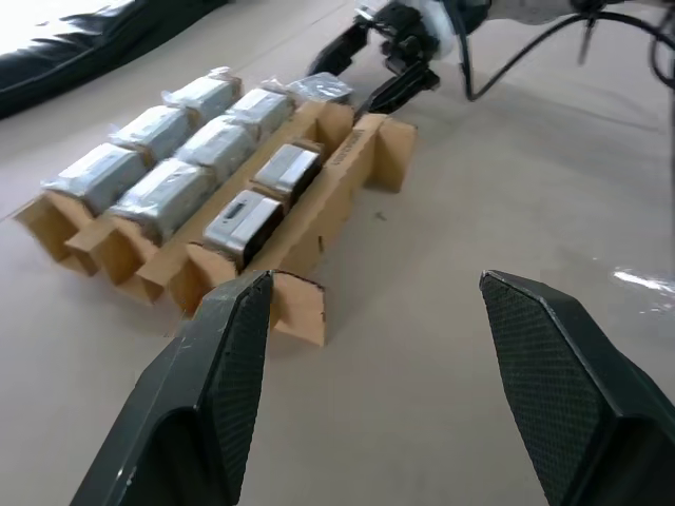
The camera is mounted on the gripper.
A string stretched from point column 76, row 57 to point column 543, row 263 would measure fifteen inches.
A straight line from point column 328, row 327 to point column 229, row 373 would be six inches long.
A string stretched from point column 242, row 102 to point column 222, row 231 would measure five inches.
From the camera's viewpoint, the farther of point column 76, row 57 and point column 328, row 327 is point column 76, row 57.
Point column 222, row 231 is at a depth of eight inches.
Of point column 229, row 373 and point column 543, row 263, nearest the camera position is point column 229, row 373.
